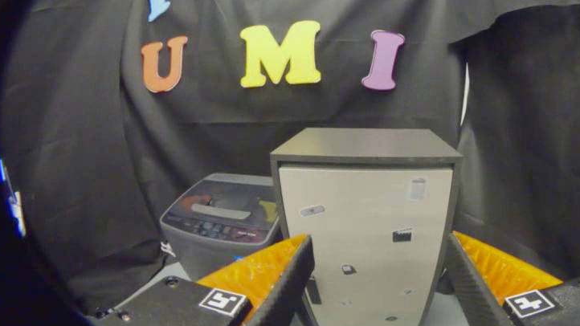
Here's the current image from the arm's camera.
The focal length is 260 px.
Looking through the camera, point [443, 59] is about 84.8 centimeters away.
The distance between the camera and point [575, 95] comes out to 29.2 centimeters.
From where the picture was taken, point [253, 236] is about 64.8 centimeters away.
Along the camera's viewing axis, point [289, 100] is 110.5 centimeters out.
